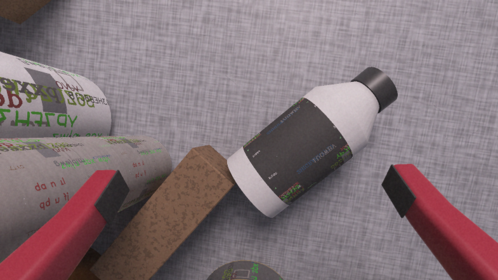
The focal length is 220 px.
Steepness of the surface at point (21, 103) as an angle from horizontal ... 90°
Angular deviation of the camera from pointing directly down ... 7°
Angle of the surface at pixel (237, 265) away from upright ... 0°
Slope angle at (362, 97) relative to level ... 33°
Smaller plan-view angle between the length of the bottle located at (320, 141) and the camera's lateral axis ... 39°
